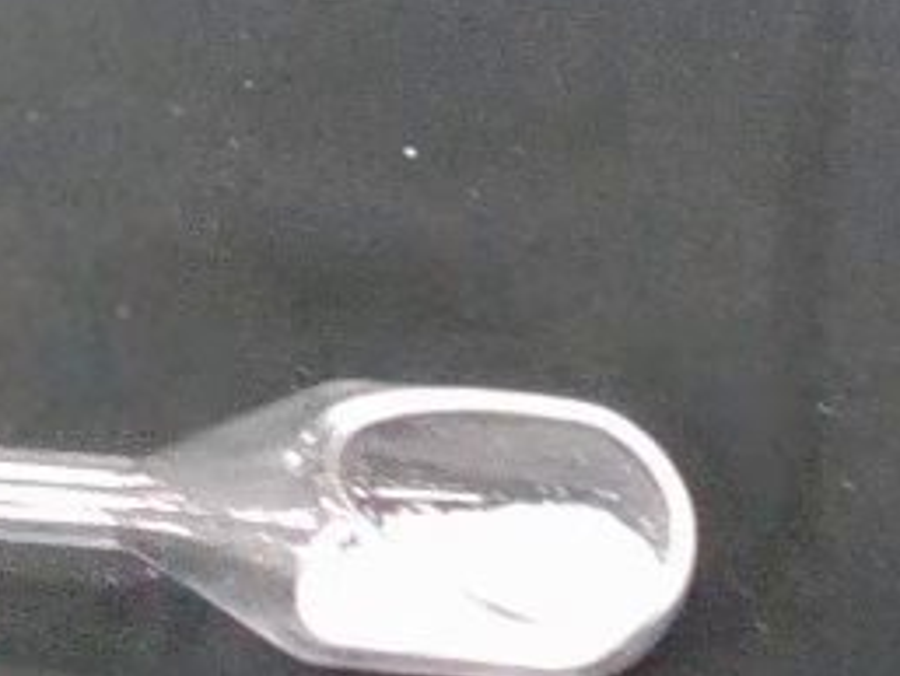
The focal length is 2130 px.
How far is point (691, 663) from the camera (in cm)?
27.2
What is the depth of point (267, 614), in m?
0.267
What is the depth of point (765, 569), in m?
0.280
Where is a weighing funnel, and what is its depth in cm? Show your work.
Location: (386, 541)
Edges: (268, 642), (293, 398)
Size in pixels = √((293 - 268)² + (642 - 398)²) = 245 px
Actual size ≈ 3.1 cm
Distance = focal length × actual size / size in pixels = 2130 × 3.1 / 245 = 27.0 cm
